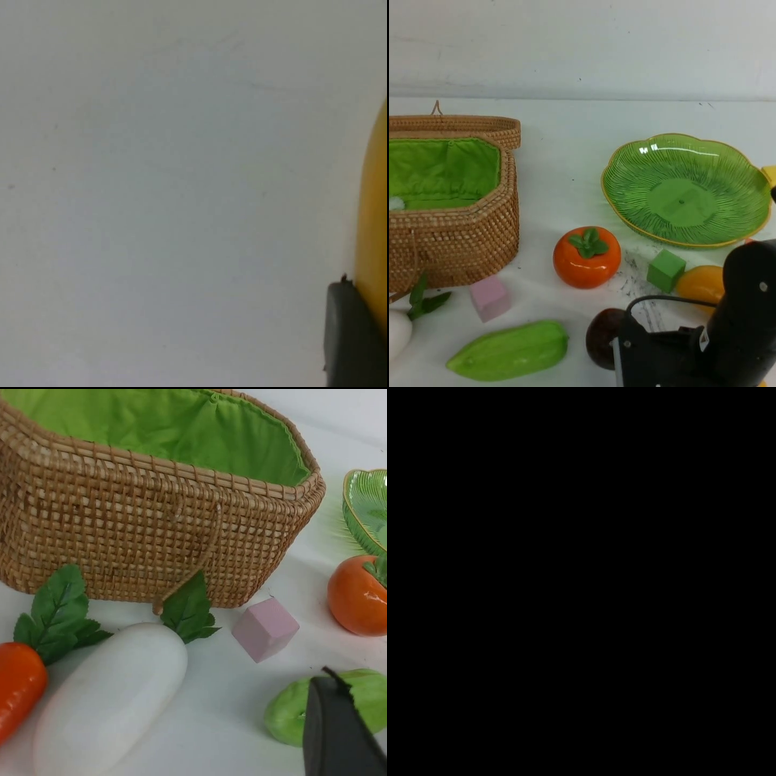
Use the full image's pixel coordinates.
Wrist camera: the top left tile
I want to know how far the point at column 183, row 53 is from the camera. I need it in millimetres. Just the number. 131
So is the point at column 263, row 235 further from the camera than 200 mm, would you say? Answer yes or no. no
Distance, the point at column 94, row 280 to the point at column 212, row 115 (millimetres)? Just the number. 58
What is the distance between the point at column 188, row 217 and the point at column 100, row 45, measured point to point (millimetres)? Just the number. 52
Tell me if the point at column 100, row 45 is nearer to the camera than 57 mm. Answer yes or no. no
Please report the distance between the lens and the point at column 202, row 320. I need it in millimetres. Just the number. 138
